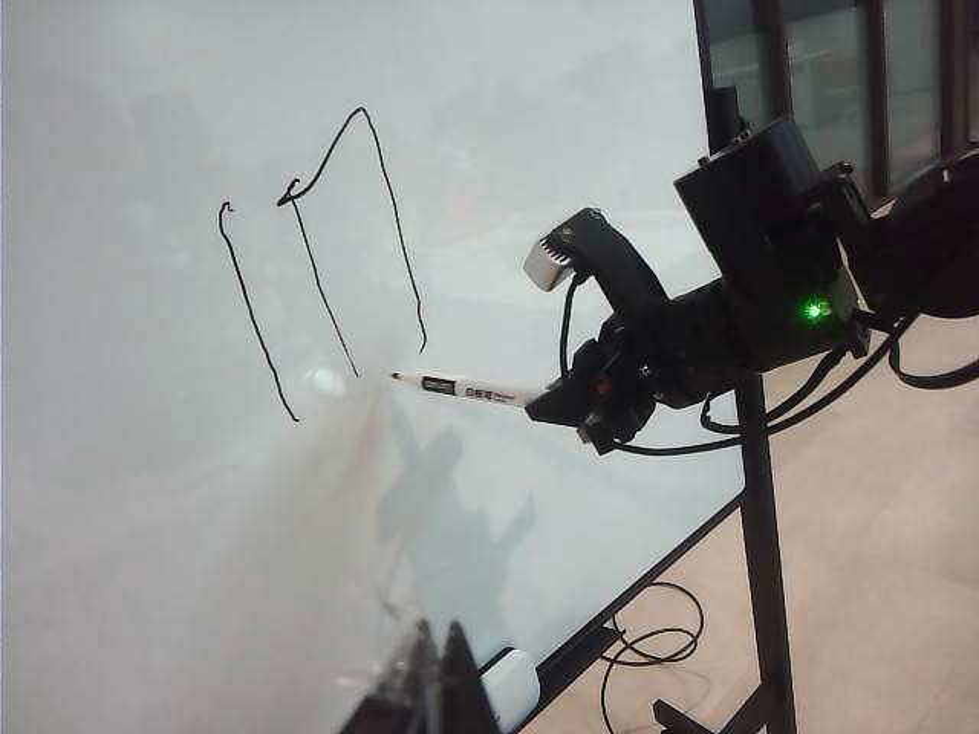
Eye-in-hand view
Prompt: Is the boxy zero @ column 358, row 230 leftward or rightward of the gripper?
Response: left

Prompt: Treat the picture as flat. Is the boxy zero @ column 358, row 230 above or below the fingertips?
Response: above

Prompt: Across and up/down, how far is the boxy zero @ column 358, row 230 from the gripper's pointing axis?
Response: left 98 mm, down 74 mm

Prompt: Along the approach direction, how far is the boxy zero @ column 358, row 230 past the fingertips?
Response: about 417 mm

